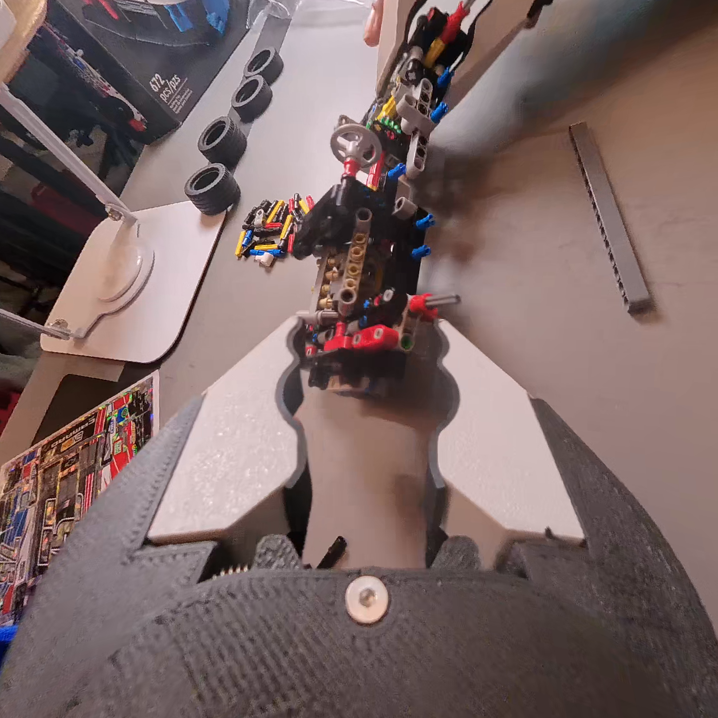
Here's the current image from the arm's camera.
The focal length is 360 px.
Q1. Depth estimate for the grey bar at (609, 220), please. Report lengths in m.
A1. ~0.171 m

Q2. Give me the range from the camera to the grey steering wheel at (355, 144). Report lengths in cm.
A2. ~16.6 cm

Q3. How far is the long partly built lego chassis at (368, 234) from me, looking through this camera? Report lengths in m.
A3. ~0.163 m

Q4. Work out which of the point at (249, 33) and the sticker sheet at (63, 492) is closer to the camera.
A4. the sticker sheet at (63, 492)

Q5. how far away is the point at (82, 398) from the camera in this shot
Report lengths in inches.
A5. ~13.0 in

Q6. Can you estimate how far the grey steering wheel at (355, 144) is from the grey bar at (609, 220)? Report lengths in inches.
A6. ~5.1 in

